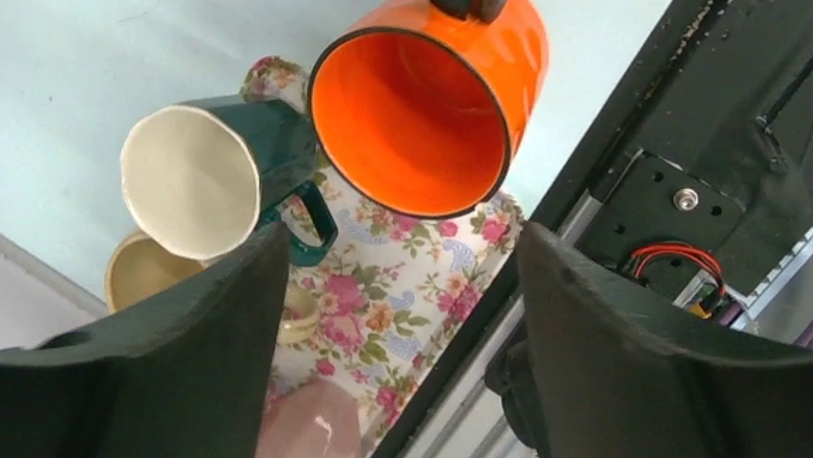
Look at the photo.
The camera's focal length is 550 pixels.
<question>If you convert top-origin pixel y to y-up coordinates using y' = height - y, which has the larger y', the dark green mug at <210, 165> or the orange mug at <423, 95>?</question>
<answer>the orange mug</answer>
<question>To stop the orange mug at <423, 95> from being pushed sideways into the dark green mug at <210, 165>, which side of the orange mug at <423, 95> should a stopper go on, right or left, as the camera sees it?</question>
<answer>left</answer>
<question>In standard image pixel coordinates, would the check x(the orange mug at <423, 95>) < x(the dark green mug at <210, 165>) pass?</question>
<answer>no</answer>
